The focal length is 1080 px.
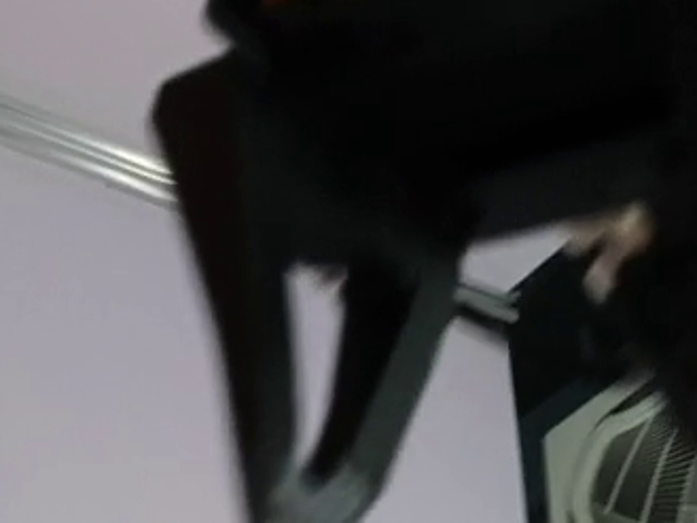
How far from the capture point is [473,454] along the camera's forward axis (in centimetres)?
104.0

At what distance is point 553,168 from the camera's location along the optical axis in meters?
0.172

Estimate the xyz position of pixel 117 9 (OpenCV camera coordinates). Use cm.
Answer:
(-18.1, -20.0, 82.9)

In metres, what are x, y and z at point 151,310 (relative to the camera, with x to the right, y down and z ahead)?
(-0.164, 0.041, 0.890)

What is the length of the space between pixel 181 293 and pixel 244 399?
78.1cm

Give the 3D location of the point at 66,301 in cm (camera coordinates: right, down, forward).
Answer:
(-22.5, 3.2, 84.6)

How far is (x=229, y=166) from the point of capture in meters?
0.156

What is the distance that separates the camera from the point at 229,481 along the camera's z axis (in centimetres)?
83.7

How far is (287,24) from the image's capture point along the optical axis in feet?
0.541

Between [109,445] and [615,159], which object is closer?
[615,159]

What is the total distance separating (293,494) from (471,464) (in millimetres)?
903

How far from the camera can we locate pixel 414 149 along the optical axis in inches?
7.26

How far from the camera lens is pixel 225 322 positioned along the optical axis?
0.152m

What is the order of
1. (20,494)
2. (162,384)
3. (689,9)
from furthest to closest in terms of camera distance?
(162,384)
(20,494)
(689,9)

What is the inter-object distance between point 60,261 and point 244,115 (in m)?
0.738

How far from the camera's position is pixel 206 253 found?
0.155m

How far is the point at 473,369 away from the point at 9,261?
497 millimetres

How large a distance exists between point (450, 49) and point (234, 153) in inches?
1.38

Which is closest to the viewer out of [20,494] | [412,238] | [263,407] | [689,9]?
[689,9]

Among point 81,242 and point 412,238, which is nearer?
point 412,238

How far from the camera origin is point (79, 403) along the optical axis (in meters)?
0.799

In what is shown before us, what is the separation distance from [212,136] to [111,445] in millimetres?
672

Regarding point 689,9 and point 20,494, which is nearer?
point 689,9
